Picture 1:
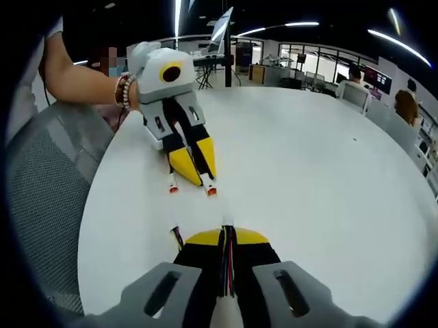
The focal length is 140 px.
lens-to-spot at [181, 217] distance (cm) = 13.8
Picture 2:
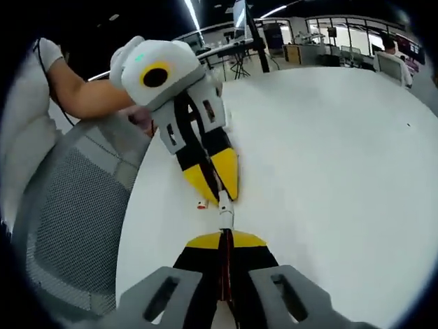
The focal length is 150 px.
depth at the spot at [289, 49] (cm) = 316.1
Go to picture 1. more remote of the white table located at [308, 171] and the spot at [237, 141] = spot at [237, 141]
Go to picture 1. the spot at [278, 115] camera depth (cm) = 33.9
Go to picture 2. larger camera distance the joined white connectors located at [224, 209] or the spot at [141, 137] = spot at [141, 137]
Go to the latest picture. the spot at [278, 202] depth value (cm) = 13.3
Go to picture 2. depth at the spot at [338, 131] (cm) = 16.8
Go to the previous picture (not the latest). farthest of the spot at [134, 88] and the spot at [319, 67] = spot at [319, 67]
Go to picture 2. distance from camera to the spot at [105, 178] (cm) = 23.9
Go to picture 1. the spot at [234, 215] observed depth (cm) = 14.0
